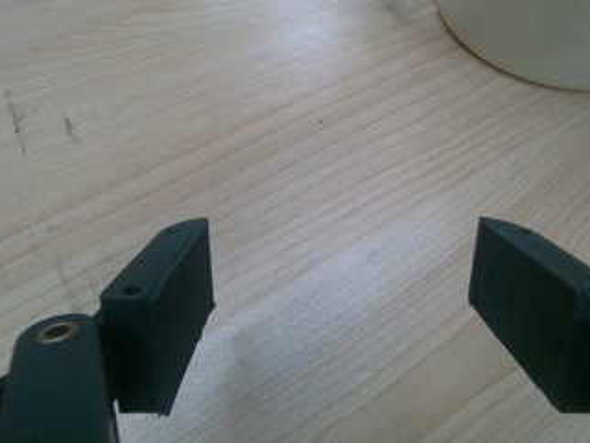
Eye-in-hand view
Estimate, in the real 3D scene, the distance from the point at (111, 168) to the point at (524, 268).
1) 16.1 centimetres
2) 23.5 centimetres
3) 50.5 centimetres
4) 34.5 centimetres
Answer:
1
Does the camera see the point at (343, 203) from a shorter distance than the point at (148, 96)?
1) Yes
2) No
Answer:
1
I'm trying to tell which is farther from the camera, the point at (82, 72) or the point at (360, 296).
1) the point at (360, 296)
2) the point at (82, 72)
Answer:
2
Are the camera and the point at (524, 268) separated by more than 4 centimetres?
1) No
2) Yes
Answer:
2
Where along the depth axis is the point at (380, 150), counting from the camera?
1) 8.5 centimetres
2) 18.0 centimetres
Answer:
2
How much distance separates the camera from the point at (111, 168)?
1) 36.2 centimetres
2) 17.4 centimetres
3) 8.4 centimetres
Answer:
2
